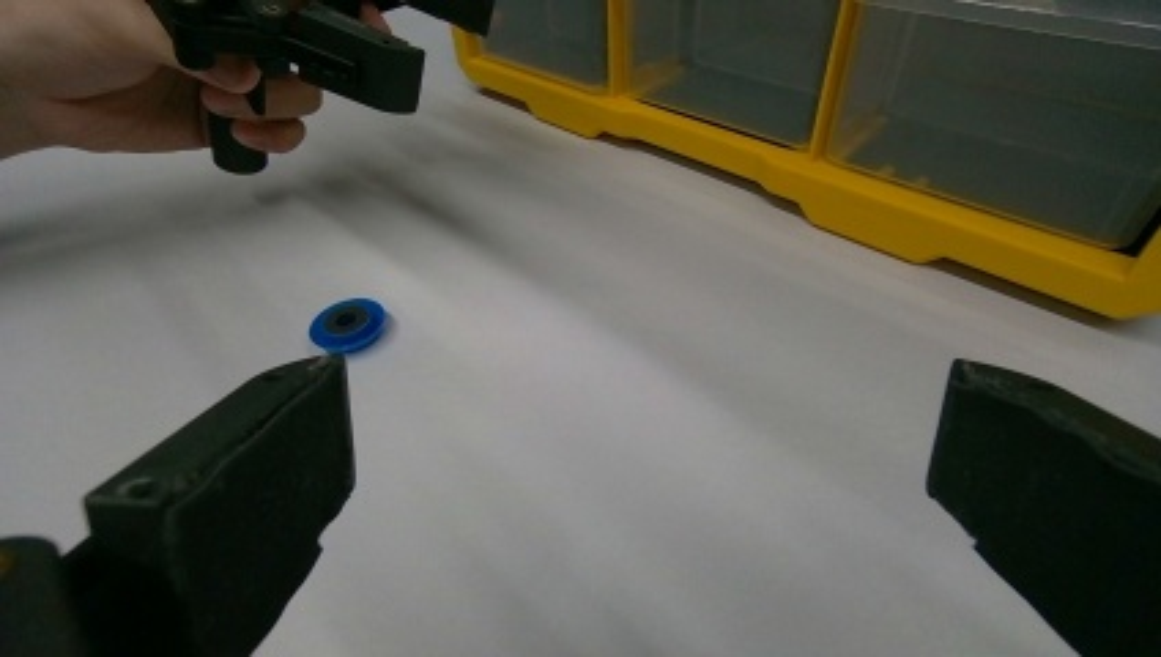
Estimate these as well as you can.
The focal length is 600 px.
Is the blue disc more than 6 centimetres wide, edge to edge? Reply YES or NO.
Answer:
NO
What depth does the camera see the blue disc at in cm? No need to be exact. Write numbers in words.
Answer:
twenty-three centimetres
